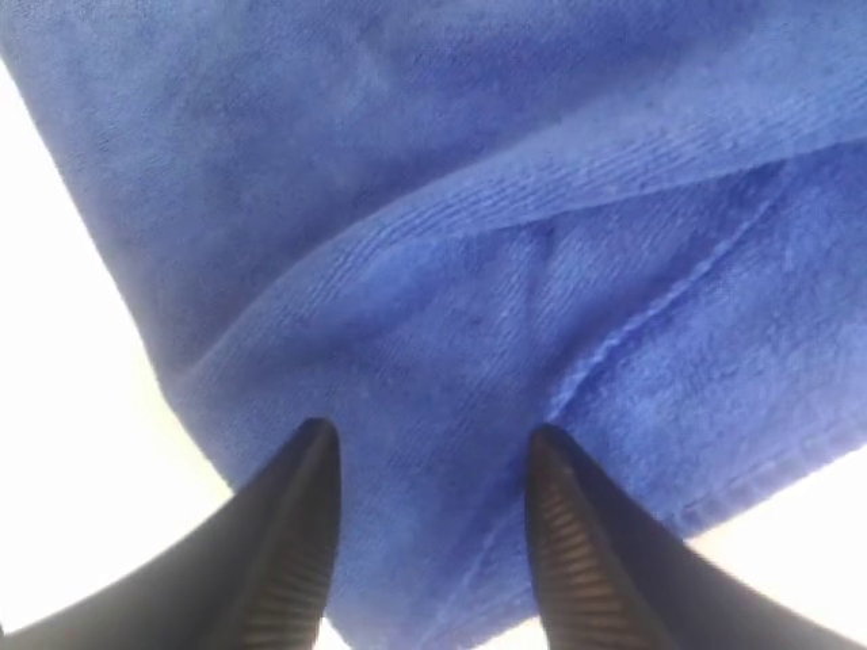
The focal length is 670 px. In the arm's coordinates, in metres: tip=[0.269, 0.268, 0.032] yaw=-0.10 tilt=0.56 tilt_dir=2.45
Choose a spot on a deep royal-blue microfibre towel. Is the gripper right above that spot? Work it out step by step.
Deep royal-blue microfibre towel: pixel (408, 205)
Going straight down, the gripper lands at: (456, 456)
Gap right in the image ≈ -0.004 m
Gap up in the image ≈ 0.048 m
Image right, in the arm's axes = (cos(yaw), sin(yaw)) = (cos(-0.10), sin(-0.10)) = (0.995, -0.100)
Image up, in the arm's axes = (-sin(yaw), cos(yaw)) = (0.100, 0.995)
Move = gap right × image right + gap up × image up = -0.004 × (0.995, -0.100) + 0.048 × (0.100, 0.995) = (0.001, 0.048) m
Goal = tip + move = (0.269, 0.268) + (0.001, 0.048) = (0.270, 0.316) m
Distance to move = √(0.001² + 0.048²) = 0.048 m
Lined up (within 0.02 m)? 0.048 ≥ 0.02, so no
